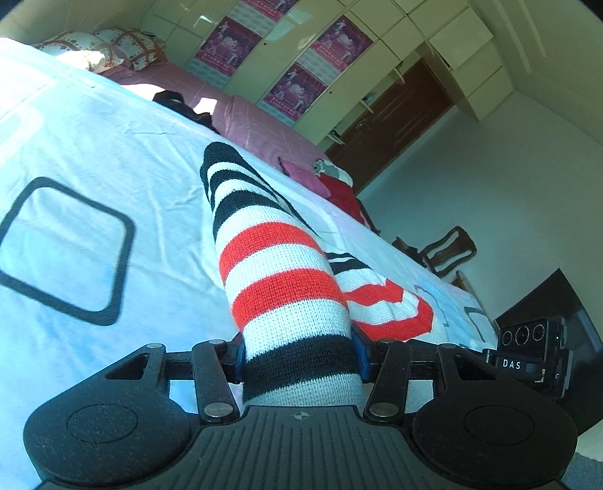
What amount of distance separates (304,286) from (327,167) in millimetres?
1597

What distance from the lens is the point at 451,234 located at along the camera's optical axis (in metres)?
2.592

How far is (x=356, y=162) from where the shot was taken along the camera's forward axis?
3429 millimetres

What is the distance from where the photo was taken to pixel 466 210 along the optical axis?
2575 mm

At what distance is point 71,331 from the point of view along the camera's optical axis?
12.2 centimetres

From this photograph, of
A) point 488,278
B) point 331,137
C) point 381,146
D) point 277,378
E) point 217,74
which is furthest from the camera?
point 381,146

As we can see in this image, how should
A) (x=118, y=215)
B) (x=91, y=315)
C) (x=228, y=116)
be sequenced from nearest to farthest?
1. (x=91, y=315)
2. (x=118, y=215)
3. (x=228, y=116)

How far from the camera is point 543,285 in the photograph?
1574 millimetres

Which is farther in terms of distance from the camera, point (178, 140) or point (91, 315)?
point (178, 140)

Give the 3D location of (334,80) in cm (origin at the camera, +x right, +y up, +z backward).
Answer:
(29.5, 164.5, -217.9)

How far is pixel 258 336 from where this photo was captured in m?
0.109

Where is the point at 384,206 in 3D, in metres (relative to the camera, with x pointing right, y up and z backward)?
(1.059, 0.707, -3.496)

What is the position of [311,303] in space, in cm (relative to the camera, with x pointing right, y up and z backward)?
(0.4, -1.7, -11.4)

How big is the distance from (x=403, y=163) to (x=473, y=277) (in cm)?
185.8

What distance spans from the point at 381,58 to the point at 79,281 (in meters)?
2.819

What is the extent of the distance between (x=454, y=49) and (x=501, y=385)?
3184 mm

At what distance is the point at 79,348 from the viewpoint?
0.395 ft

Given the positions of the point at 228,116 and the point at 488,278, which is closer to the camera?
the point at 228,116

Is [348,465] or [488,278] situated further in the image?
[488,278]

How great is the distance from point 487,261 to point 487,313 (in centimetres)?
50.2

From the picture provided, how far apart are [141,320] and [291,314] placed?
118mm

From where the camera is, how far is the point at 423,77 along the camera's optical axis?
257.8 cm

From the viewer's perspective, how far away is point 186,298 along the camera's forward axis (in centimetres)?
20.4
